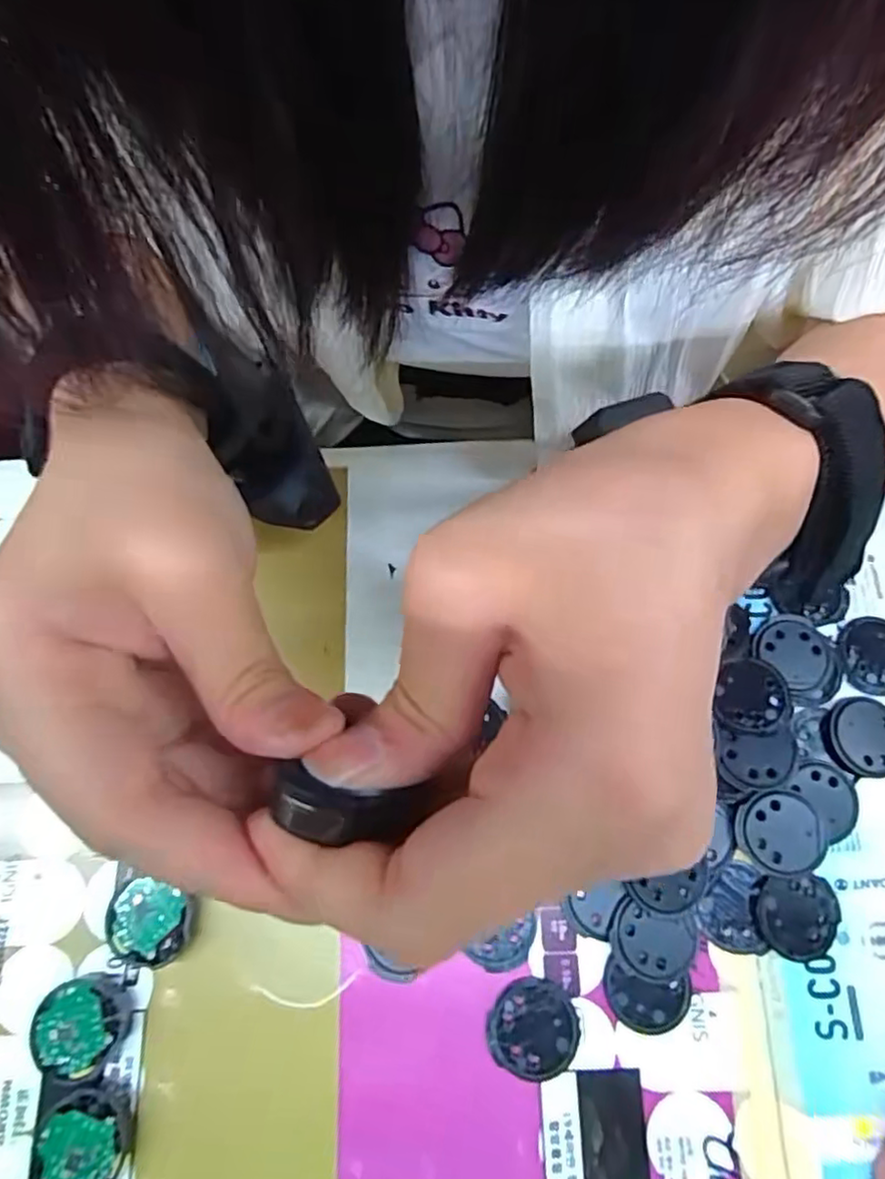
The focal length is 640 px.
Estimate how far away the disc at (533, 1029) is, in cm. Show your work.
Opposite edges: (533, 977), (533, 1083)
Physical size ≈ 3.6 cm
Size in the image = 1083 - 977 = 106 px
Depth = focal length · physical size / size in the image = 640 · 3.6 / 106 = 21.7 cm
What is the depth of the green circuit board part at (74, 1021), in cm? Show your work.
Opposite edges: (81, 977), (81, 1081)
Physical size ≈ 3.5 cm
Size in the image = 1081 - 977 = 104 px
Depth = focal length · physical size / size in the image = 640 · 3.5 / 104 = 21.5 cm
